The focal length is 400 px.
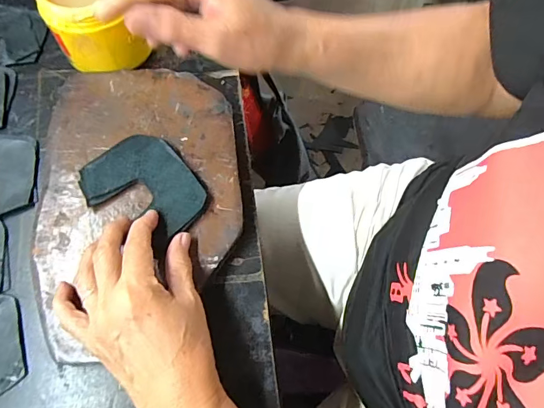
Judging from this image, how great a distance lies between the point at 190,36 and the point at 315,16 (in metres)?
0.11

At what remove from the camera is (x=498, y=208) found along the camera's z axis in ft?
0.70

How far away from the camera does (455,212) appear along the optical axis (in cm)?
24.4

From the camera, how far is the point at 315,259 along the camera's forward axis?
1.438 feet

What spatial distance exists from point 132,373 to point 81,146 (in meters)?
0.21

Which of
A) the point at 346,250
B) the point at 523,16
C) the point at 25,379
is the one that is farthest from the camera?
the point at 346,250

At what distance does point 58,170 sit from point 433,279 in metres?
0.32

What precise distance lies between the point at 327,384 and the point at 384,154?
0.60m

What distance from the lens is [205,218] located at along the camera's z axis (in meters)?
0.34

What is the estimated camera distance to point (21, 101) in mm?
405

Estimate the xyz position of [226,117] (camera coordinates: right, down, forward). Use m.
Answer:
(-0.043, -0.083, 0.382)

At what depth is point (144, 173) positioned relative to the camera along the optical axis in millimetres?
344

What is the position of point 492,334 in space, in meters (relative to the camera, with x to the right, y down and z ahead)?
(0.111, 0.066, 0.208)

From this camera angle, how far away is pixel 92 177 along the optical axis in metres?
0.34

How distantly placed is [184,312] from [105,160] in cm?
16.1

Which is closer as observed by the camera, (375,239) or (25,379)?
(25,379)

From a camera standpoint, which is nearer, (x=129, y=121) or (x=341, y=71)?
(x=341, y=71)

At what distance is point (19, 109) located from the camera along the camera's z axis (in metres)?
0.40

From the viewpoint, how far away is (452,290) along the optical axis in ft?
0.77

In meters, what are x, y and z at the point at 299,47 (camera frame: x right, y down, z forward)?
(0.020, -0.116, 0.302)

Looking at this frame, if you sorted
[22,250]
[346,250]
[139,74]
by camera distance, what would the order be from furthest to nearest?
[346,250] → [139,74] → [22,250]

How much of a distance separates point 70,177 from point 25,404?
0.18 metres
